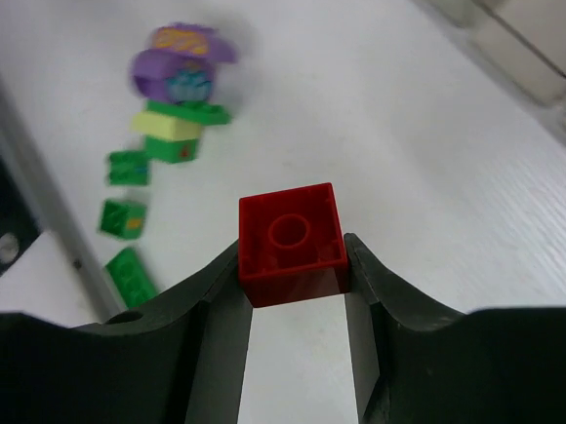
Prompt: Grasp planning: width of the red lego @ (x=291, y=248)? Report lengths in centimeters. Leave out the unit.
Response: 3.1

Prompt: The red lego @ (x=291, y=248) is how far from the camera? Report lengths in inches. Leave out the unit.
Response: 4.6

